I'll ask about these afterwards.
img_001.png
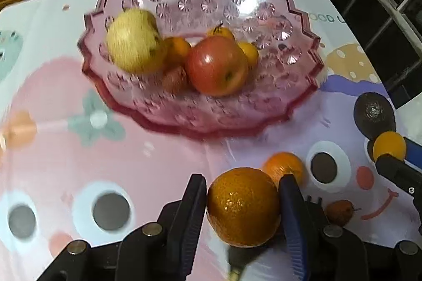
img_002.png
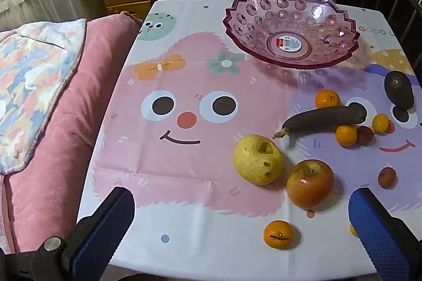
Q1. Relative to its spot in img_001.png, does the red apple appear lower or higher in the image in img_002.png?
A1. Lower.

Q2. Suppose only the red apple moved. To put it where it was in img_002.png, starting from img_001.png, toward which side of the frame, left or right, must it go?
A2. Right.

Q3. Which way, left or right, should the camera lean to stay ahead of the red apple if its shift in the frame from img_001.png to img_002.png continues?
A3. Right.

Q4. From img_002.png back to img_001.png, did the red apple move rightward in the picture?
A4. No.

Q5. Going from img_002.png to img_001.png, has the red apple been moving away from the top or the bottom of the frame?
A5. The bottom.

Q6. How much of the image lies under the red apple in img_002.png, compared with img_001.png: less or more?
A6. Less.

